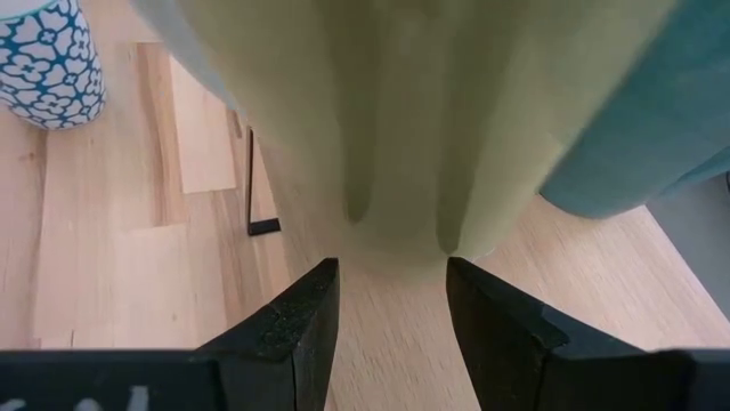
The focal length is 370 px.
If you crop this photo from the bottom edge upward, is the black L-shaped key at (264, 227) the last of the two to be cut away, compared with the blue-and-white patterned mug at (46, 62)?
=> no
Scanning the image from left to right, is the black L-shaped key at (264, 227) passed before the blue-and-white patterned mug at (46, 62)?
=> no
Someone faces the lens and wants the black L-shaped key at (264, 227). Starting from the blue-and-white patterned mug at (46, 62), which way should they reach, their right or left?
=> left
